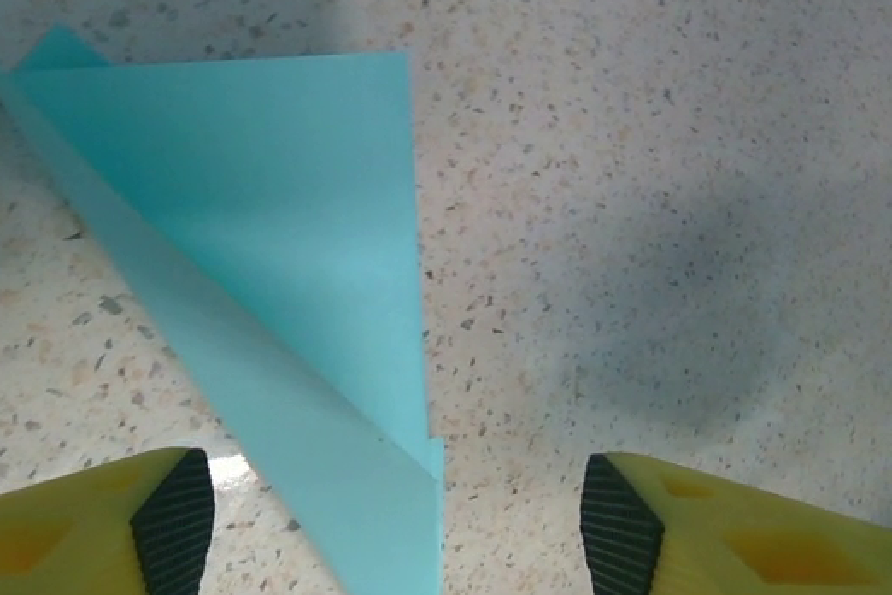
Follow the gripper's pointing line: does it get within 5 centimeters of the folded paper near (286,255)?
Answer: Yes.
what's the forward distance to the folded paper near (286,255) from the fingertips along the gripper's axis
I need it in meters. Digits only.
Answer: 0.07
